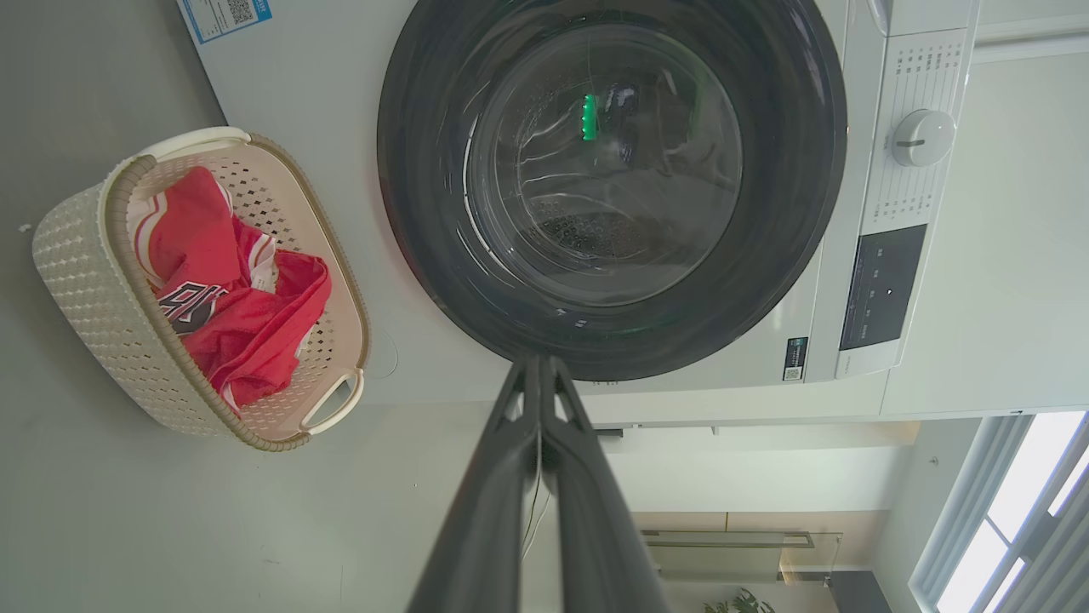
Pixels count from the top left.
[request] What's the distance from my viewpoint to the basket located at (85, 258)? Give it in millimeters. Reply in plain English.
[reply] The camera sees the basket located at (85, 258) at a depth of 276 mm.
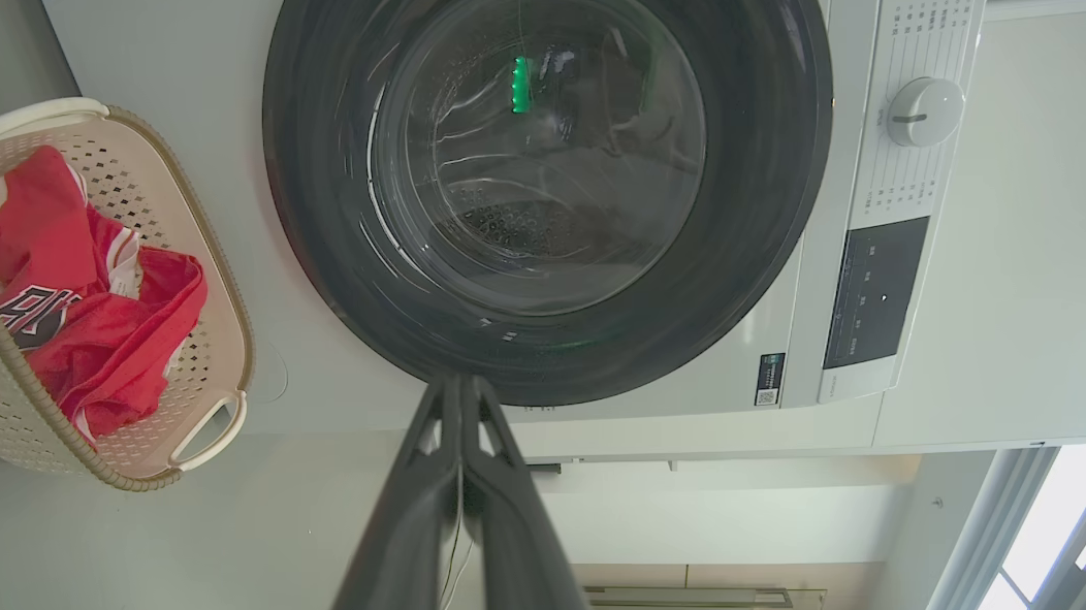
[request] What's the distance from my viewpoint to the dial located at (927, 105)? Give it in millimeters. Reply in plain English.
[reply] The camera sees the dial located at (927, 105) at a depth of 420 mm.
